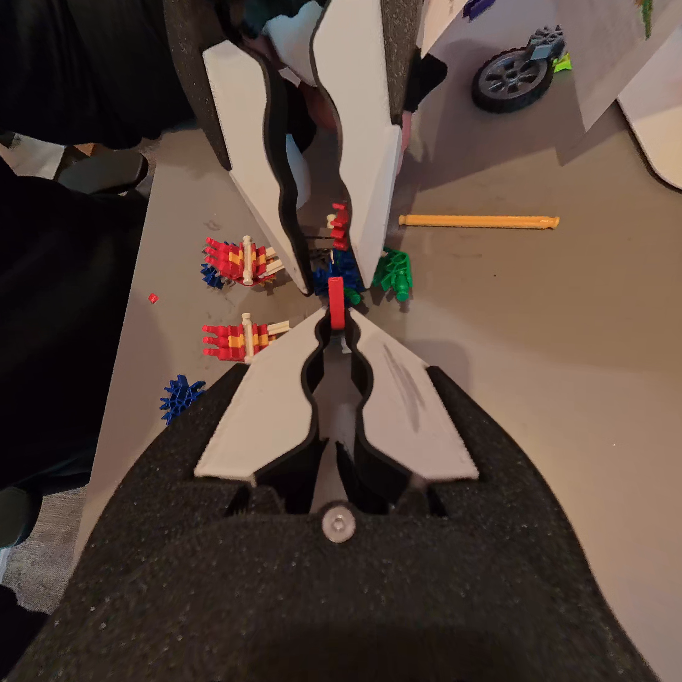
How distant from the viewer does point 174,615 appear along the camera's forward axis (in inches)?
1.61

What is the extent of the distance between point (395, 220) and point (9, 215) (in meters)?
0.333

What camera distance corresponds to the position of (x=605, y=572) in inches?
4.56

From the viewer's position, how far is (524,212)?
16.5 centimetres

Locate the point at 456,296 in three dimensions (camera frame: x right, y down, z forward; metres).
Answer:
(0.067, -0.026, 0.165)

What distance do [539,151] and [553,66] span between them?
0.193 feet

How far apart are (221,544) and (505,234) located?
0.190 m

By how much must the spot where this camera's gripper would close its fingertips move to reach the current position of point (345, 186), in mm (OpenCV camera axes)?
(1, -50, -32)

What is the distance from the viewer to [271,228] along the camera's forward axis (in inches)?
5.21

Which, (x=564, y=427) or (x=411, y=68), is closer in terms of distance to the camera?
(x=411, y=68)

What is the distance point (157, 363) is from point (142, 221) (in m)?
0.261

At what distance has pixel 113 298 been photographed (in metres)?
0.294

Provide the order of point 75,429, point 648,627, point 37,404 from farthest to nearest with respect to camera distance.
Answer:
point 75,429 > point 37,404 > point 648,627

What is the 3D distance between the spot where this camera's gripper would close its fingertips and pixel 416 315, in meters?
0.048

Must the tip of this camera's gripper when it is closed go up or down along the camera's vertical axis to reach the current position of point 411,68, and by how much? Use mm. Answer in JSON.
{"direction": "up", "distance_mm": 79}

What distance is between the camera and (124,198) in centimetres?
42.2

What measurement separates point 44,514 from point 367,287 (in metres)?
1.824

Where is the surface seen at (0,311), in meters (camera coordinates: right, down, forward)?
(-0.274, -0.024, 0.230)

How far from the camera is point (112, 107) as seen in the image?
0.286 meters

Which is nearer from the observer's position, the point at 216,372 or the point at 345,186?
the point at 345,186

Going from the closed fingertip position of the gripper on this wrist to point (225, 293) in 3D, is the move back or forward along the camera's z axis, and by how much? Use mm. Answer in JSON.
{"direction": "forward", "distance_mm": 71}

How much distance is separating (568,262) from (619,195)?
0.045m

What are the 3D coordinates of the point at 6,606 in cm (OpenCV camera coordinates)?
(-21.1, 16.8, 18.1)

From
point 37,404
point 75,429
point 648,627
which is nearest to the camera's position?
point 648,627

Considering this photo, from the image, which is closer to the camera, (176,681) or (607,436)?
(176,681)

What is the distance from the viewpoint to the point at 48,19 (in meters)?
0.231

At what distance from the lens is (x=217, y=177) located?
0.264 m
